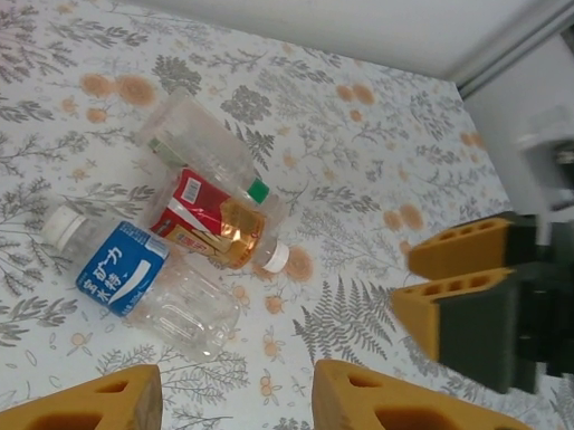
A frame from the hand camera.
[request] Moving the blue-labelled bottle at (144,287) which way, left or right, would make it more off-centre in the picture?
[reply] left
[request] If you slide a sheet of paper up over the printed photo from its bottom edge, which of the blue-labelled bottle at (144,287) or the red-labelled bottle at (211,220) gets hidden first?
[reply] the blue-labelled bottle
[request] If you pan a magnifier downward starting at the photo's top edge, which of the red-labelled bottle at (211,220) or the blue-labelled bottle at (144,287) does it pass over first?
[reply] the red-labelled bottle
